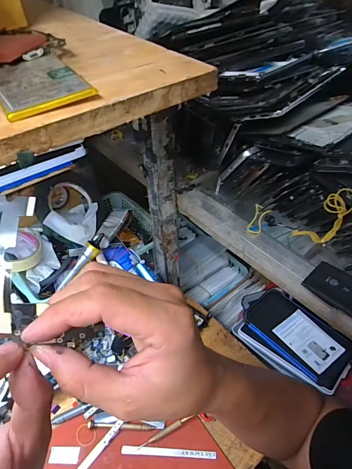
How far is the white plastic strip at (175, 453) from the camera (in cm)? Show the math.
Edge pixels: (121, 449), (217, 455)
Actual span ~ 13.2 cm
Apparent span = sqrt((217 - 121)**2 + (455 - 449)**2) = 96 px
Focal length ~ 310 px
Depth = focal length * actual span / apparent span = 310 * 13.2 / 96 = 42.6 cm
